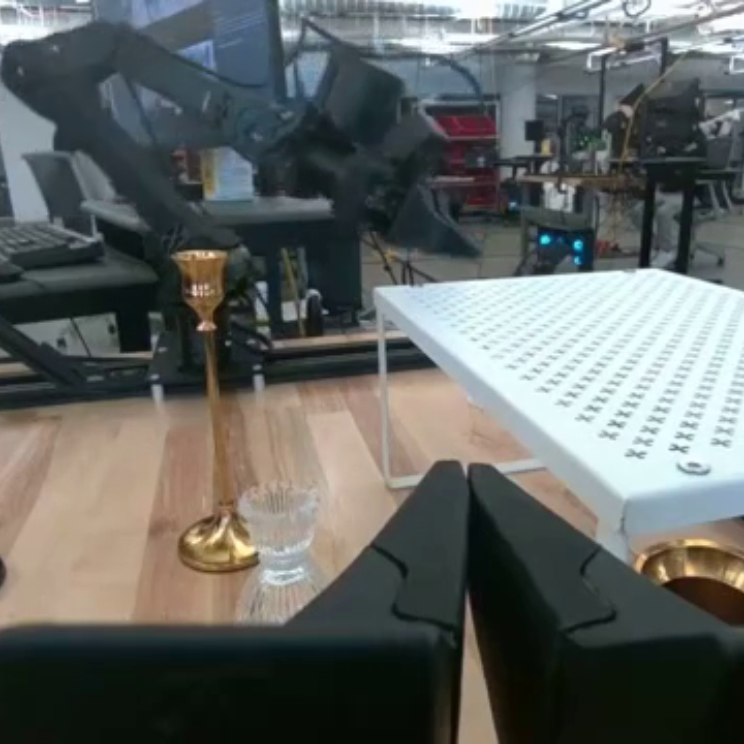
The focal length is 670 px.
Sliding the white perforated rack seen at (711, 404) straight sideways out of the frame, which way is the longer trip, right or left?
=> left
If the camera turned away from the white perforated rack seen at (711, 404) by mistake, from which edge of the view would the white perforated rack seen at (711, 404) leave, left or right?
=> right
